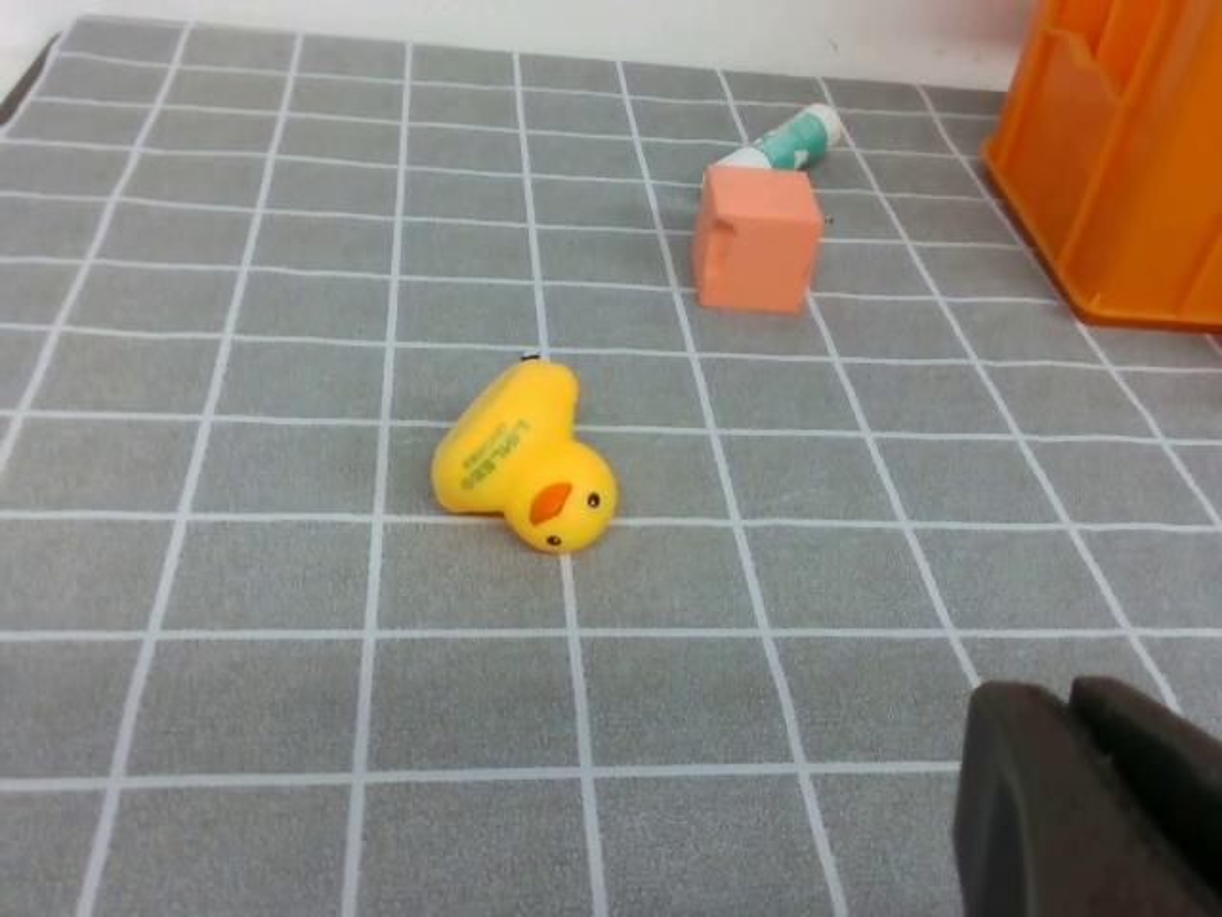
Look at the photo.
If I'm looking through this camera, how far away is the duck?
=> The picture puts the duck at a depth of 29.3 cm.
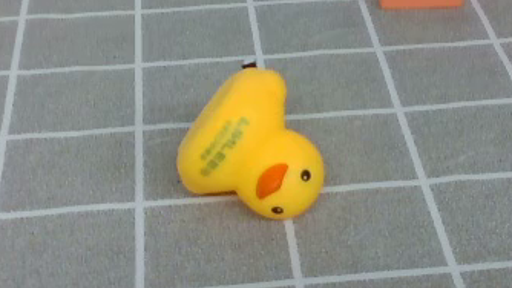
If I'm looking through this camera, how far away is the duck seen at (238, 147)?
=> The picture puts the duck seen at (238, 147) at a depth of 29.7 cm.
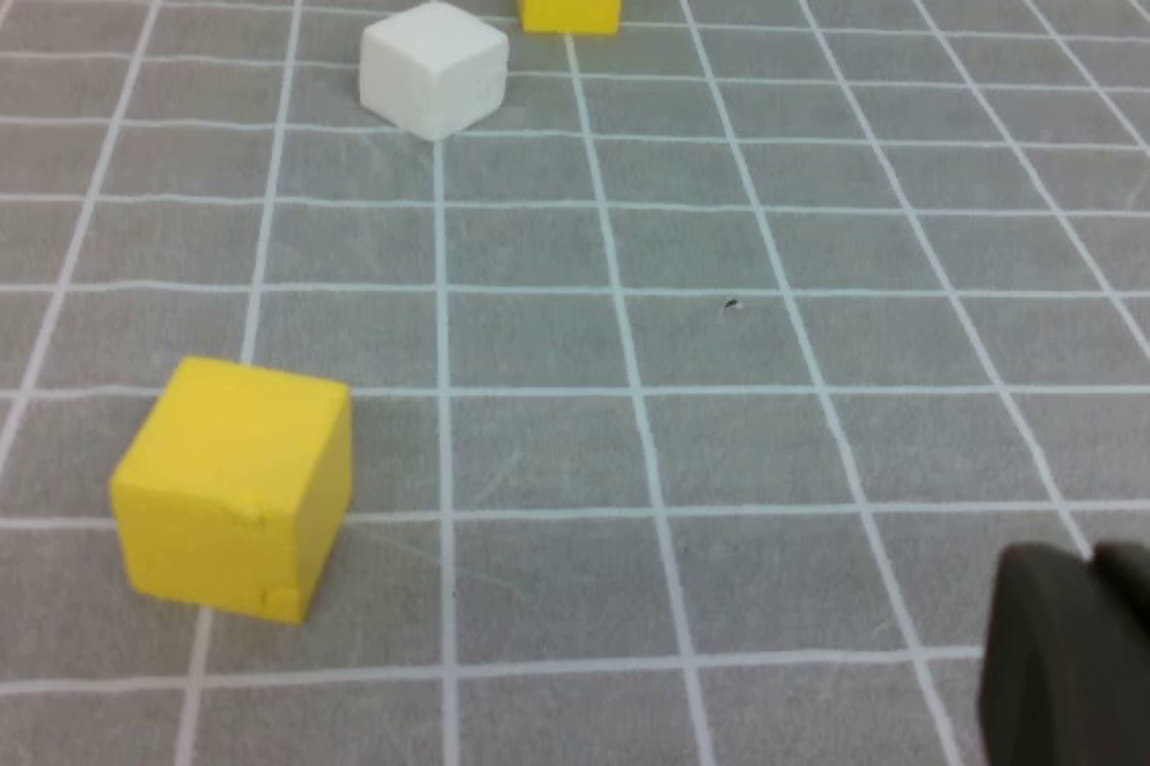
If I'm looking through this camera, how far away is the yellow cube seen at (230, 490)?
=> The picture puts the yellow cube seen at (230, 490) at a depth of 22.5 cm.
